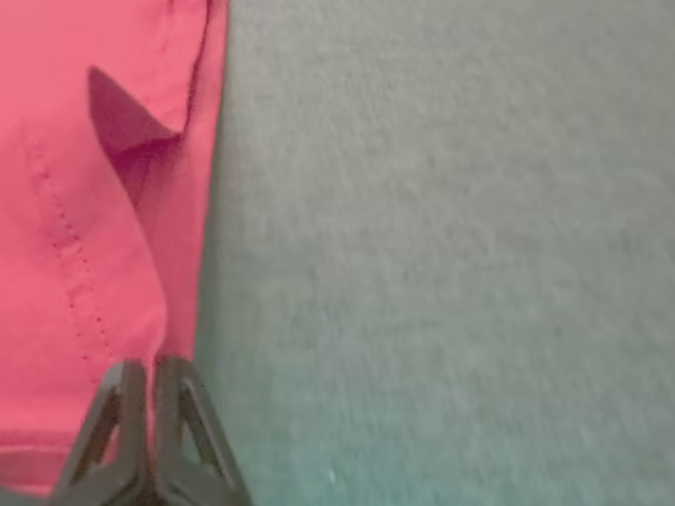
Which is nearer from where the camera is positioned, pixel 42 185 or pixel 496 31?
pixel 42 185

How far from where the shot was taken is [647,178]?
0.199 metres

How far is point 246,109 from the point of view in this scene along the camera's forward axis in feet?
0.679

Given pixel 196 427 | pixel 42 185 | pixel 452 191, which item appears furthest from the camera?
pixel 452 191

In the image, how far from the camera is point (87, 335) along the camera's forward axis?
131 millimetres

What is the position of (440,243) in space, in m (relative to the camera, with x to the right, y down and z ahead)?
(0.023, -0.002, 0.174)

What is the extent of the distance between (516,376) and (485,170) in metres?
0.065

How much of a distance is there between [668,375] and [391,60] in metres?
0.126

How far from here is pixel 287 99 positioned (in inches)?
8.32

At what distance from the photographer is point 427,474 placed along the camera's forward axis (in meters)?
0.133

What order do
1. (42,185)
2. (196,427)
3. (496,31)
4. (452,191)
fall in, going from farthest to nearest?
1. (496,31)
2. (452,191)
3. (42,185)
4. (196,427)

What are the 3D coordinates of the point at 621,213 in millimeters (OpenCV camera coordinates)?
(66, -9, 188)

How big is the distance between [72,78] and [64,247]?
0.259 feet

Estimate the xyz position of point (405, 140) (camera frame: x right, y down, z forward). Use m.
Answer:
(0.017, -0.031, 0.202)

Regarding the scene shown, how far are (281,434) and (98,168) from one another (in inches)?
3.09

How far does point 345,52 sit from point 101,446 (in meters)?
0.180

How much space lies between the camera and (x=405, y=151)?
0.198 meters

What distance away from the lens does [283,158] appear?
7.55 inches

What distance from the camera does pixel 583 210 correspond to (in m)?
0.188

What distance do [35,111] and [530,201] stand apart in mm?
130

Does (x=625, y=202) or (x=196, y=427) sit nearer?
(x=196, y=427)

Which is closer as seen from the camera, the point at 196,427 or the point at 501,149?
the point at 196,427

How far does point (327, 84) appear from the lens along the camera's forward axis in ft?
0.721
